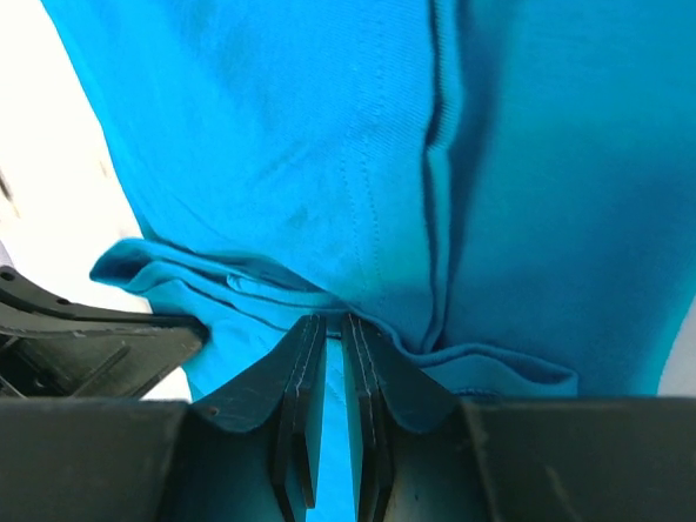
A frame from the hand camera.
The point at (x=694, y=13) or the point at (x=520, y=120), which one's closer? Answer in JSON.
Answer: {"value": "point at (x=694, y=13)"}
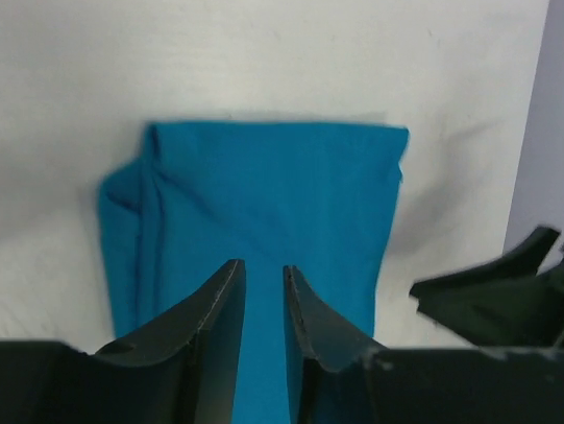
The point at (x=50, y=161) or the point at (x=443, y=313), which one's closer? Answer in JSON.
Answer: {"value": "point at (x=50, y=161)"}
